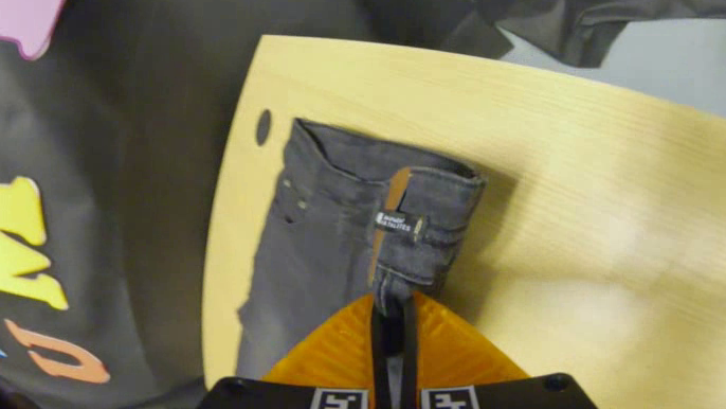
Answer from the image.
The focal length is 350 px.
distance from camera to the surface at x=342, y=395:
2.8 inches
range to the surface at x=252, y=137:
19.7 inches
deeper of the surface at x=277, y=68 and the surface at x=582, y=203:
the surface at x=277, y=68
est. distance the surface at x=302, y=39 to the surface at x=582, y=203:
15.7 inches
estimated depth of the surface at x=442, y=140:
9.3 inches
greater camera distance (the surface at x=362, y=134, the surface at x=302, y=39):
the surface at x=302, y=39
